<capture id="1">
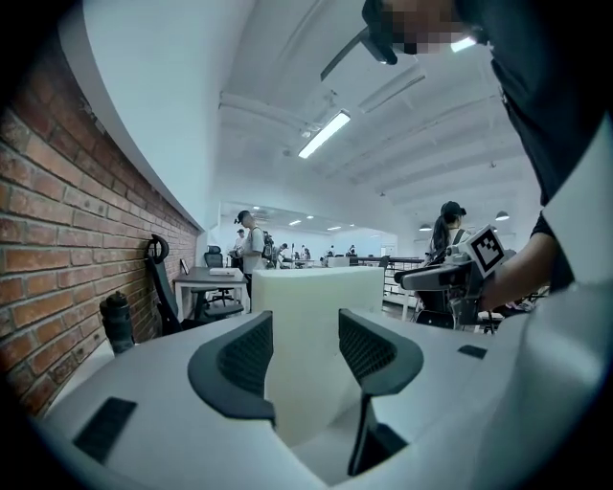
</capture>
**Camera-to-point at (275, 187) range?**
around 10.5 ft

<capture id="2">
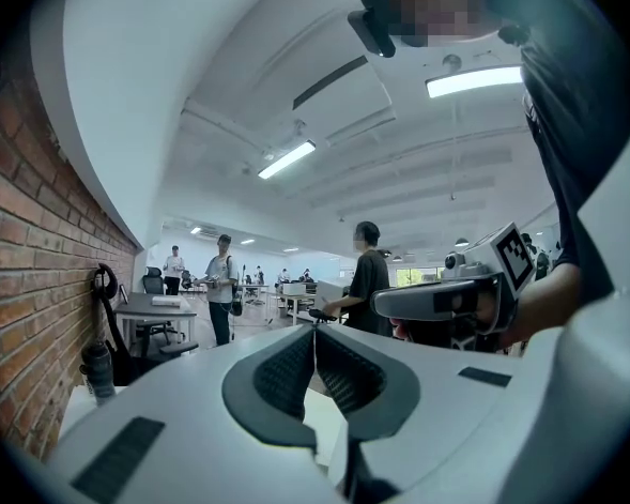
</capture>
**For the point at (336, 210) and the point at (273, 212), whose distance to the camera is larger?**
the point at (336, 210)

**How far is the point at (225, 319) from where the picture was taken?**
around 6.5 ft

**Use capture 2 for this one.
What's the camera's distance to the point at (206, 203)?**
around 8.9 ft

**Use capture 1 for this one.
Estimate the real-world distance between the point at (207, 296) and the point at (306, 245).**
around 11.3 ft

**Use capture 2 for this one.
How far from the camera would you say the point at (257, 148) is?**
around 6.0 ft

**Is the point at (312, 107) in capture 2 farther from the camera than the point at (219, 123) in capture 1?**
no

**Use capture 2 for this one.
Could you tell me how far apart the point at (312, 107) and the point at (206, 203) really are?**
around 8.4 ft

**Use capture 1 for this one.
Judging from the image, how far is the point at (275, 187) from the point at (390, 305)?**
around 12.3 ft

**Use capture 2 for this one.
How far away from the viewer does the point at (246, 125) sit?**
around 6.1 ft

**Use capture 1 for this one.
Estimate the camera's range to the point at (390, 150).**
around 8.5 ft

